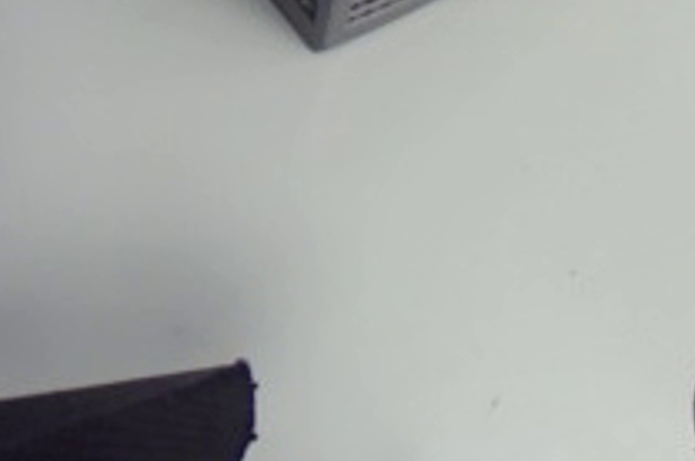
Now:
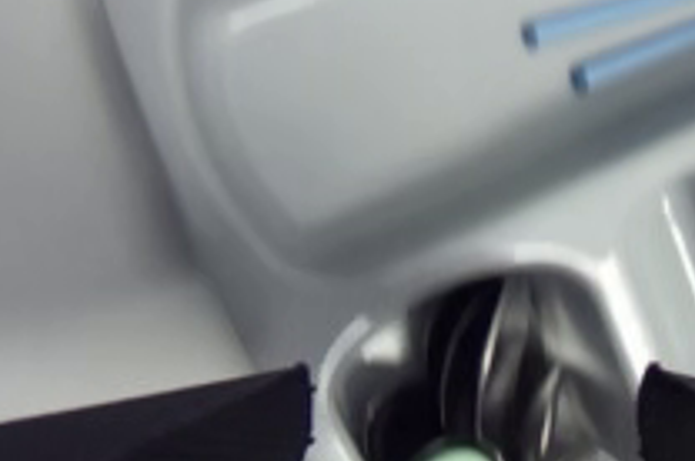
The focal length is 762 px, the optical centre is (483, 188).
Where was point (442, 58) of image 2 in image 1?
out of view
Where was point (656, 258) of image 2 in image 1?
out of view
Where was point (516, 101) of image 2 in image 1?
out of view
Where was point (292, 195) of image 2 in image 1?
out of view
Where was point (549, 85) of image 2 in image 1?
out of view
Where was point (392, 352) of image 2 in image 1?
out of view
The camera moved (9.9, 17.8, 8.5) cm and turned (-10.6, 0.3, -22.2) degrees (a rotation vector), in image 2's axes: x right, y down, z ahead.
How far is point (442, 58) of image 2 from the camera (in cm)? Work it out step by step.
In image 1: out of view, so can't triangulate
Depth by eye ≈ 18.5 cm
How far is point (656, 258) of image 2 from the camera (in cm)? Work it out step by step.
In image 1: out of view, so can't triangulate
Depth by eye ≈ 19.2 cm
